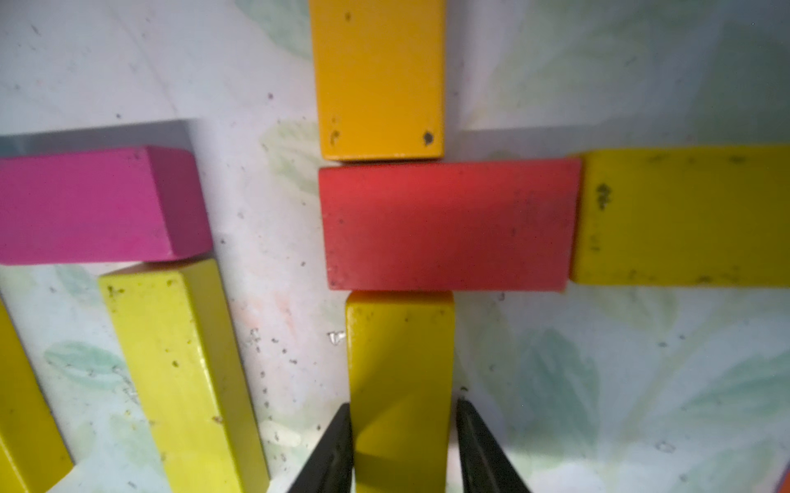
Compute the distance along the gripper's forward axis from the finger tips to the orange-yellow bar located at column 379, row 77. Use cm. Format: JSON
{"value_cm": 0.8}
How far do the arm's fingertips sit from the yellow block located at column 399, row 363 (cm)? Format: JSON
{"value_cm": 3.0}
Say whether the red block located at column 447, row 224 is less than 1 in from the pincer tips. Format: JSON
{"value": false}
